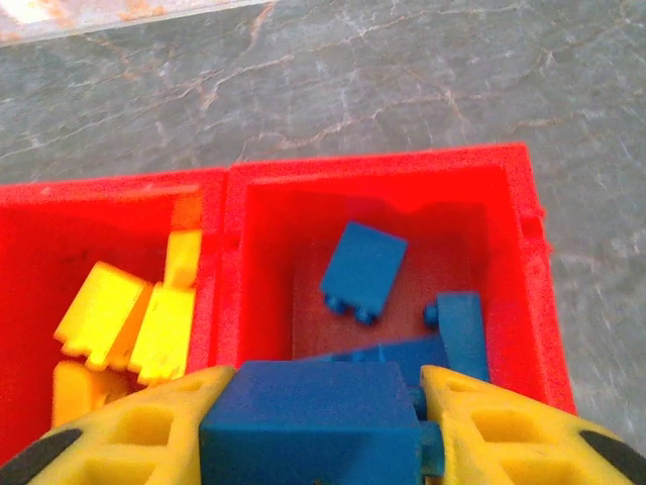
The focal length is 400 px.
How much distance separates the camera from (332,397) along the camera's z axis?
0.253 ft

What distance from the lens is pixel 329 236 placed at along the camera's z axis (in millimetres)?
220

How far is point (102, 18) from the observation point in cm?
32.9

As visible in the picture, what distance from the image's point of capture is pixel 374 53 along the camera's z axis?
0.272 meters

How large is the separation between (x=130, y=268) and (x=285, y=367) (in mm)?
187

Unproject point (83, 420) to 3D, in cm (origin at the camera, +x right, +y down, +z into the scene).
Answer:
(-4.2, 3.1, 6.7)

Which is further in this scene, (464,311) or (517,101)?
(517,101)

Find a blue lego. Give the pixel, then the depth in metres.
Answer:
(304, 398), 0.076 metres

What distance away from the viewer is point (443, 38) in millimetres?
268

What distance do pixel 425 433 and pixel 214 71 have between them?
0.287 m

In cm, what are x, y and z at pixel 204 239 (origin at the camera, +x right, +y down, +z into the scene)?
(-4.9, 0.0, 15.8)

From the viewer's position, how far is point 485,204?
17.3cm

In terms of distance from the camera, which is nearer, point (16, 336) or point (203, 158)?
point (16, 336)

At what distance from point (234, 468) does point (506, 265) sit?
127 mm

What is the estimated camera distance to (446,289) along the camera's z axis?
0.212 metres

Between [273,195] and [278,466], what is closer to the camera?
[278,466]

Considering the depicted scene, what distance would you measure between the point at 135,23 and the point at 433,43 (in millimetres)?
242

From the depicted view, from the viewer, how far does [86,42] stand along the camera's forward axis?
1.054 feet
